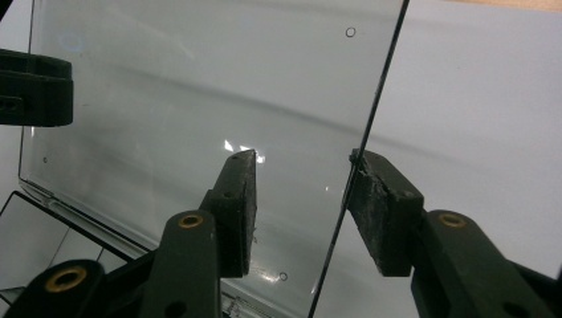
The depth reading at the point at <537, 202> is 13.3 centimeters.
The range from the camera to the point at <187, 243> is 6.0 centimeters.
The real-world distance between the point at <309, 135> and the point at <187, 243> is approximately 10.6 centimeters.
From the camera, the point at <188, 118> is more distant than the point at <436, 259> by 12.1 centimeters.
